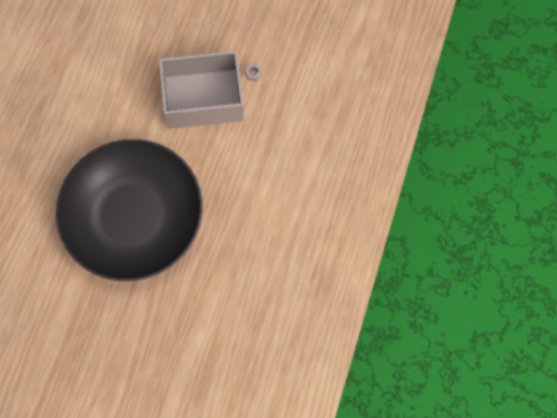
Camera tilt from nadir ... 15°
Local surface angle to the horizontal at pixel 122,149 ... 51°
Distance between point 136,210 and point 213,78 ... 0.20 metres
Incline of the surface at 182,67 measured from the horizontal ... 90°
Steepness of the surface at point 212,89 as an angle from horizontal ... 0°
